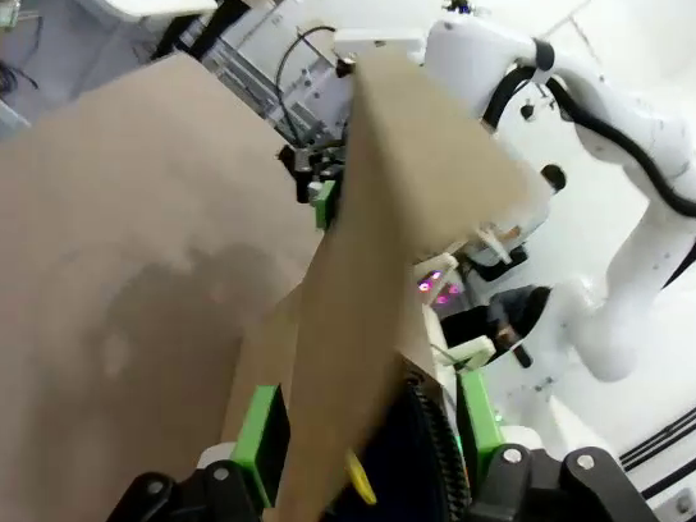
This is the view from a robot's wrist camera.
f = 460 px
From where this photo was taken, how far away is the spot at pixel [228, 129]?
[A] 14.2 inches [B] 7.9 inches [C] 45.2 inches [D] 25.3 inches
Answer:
D
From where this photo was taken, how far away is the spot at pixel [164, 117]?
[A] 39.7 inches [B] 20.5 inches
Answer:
B
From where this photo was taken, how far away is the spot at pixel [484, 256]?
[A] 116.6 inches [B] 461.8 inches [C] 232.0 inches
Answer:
A
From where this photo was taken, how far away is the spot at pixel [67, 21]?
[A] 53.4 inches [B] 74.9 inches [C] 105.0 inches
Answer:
B
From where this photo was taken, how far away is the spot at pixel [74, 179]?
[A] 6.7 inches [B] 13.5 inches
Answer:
B
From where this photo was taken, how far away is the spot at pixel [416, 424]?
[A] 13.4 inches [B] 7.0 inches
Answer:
A
